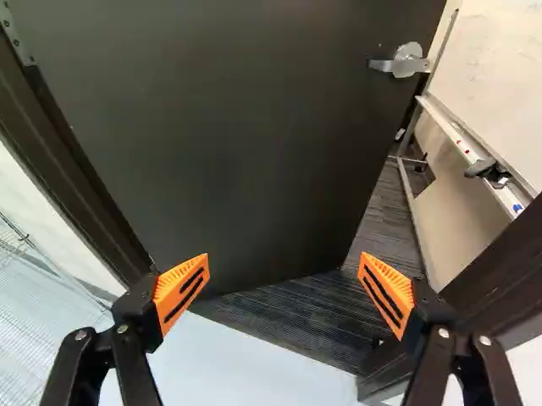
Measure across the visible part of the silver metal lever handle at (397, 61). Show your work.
Physical size ≈ 6.3 cm
Opposite edges: (395, 52), (402, 78)
Apparent size = sqrt((402 - 395)^2 + (78 - 52)^2) = 27 px
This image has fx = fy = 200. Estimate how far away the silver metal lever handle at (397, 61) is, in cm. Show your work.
Distance from the camera = focal length * physical size / apparent size = 200 * 6.3 / 27 = 46.7 cm
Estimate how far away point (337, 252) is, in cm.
105.2
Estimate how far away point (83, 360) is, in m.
0.088
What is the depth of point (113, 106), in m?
0.436
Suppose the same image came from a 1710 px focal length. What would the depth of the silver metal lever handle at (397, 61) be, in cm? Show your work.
Distance from the camera = focal length * physical size / apparent size = 1710 * 6.3 / 27 = 399.0 cm
